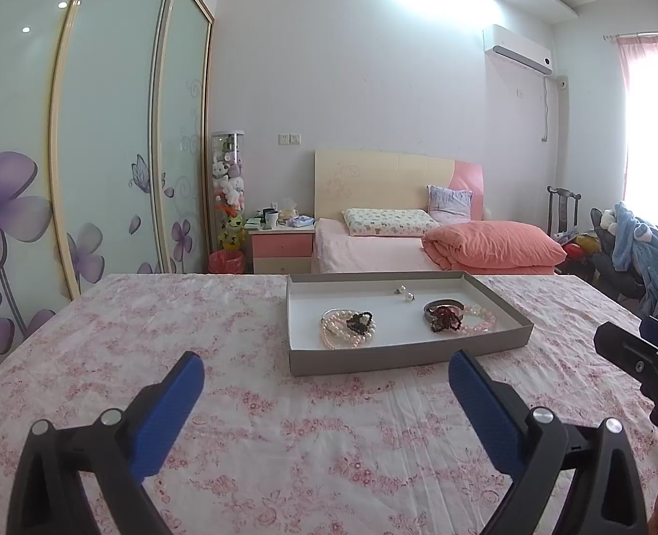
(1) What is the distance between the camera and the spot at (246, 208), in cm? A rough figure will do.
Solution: ~230 centimeters
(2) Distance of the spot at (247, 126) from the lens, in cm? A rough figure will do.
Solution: ~208 centimeters
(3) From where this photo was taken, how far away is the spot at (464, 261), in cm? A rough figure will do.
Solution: ~124 centimeters
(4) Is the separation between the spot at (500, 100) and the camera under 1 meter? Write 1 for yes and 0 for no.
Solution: 0
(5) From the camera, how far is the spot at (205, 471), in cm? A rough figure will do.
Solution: ~18 centimeters
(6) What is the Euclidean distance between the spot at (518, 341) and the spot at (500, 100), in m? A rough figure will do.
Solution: ~2.80 meters
